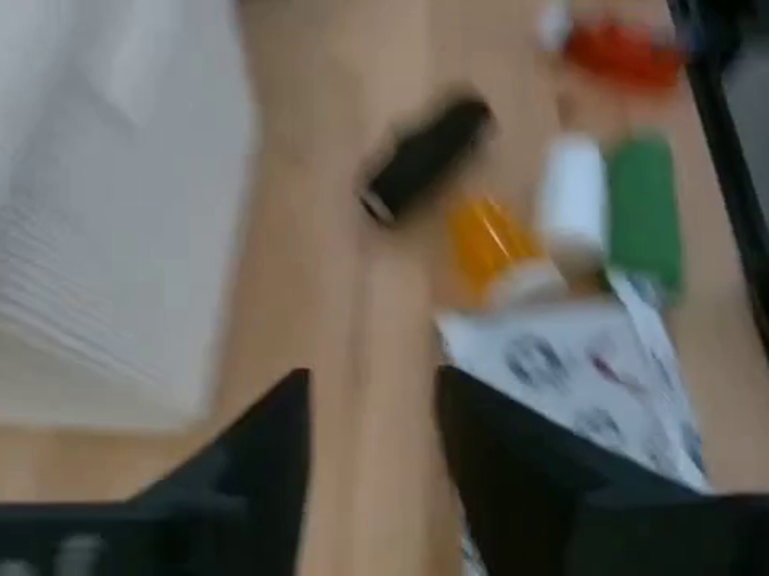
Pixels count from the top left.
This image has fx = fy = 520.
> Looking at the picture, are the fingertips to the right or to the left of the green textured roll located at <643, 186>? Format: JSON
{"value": "left"}
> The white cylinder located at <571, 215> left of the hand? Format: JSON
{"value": false}
